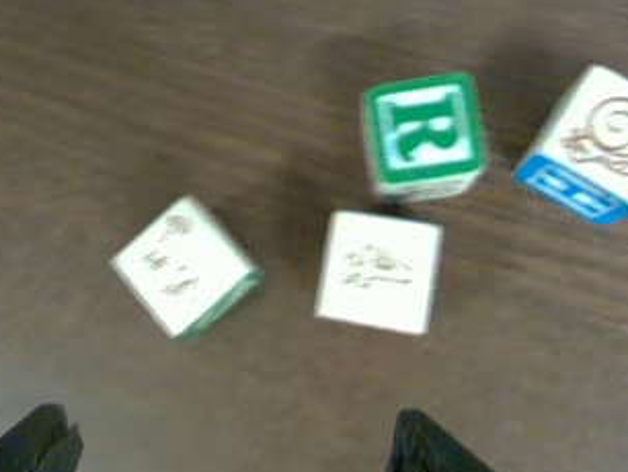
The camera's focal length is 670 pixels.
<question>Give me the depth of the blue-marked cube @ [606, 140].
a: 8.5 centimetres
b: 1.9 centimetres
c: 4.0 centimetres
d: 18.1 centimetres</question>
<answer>d</answer>
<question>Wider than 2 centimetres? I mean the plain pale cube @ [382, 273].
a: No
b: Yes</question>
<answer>b</answer>
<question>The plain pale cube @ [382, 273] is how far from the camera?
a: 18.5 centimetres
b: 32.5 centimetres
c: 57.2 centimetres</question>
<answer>a</answer>
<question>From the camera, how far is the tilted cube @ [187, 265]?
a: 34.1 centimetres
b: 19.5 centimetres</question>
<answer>b</answer>
